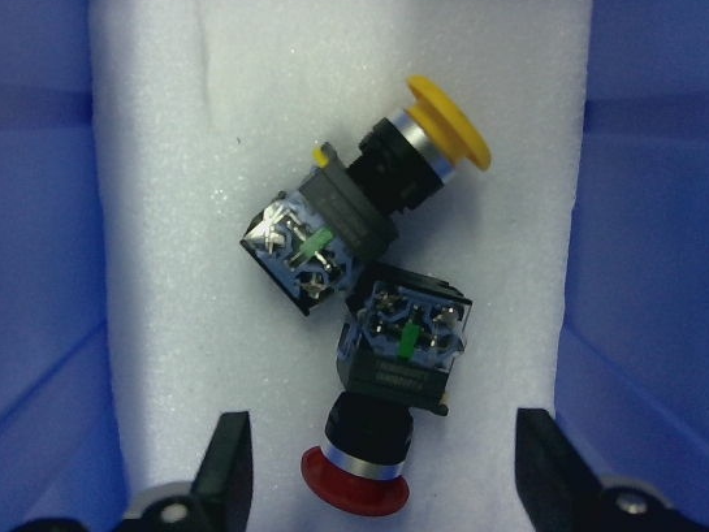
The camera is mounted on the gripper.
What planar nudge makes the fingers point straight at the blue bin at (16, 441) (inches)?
Move 3.8 inches to the left and 0.0 inches down to align with the blue bin.
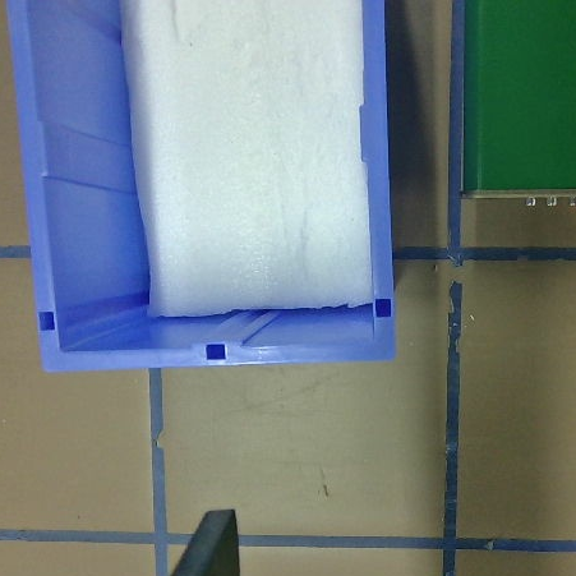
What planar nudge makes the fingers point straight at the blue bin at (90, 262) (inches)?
Move 7.3 inches to the left and 2.5 inches up to align with the blue bin.
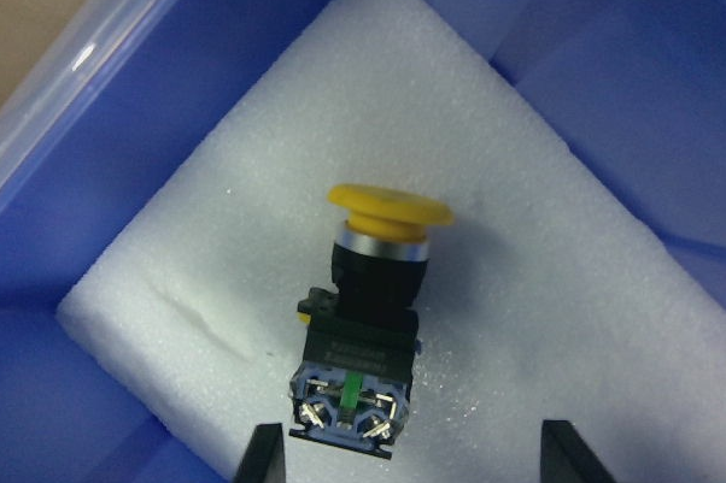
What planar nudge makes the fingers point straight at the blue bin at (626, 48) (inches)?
Move 1.4 inches to the right and 4.0 inches up to align with the blue bin.
